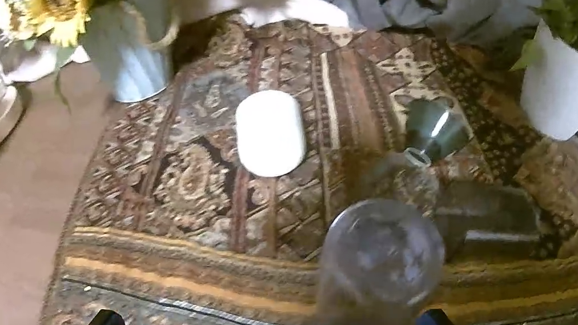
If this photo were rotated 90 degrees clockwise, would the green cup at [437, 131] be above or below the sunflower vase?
Below
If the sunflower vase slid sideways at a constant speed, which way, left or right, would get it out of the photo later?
Right
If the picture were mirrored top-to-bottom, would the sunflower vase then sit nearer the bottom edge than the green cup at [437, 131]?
Yes
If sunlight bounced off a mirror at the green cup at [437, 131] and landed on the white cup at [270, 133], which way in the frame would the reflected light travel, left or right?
Left
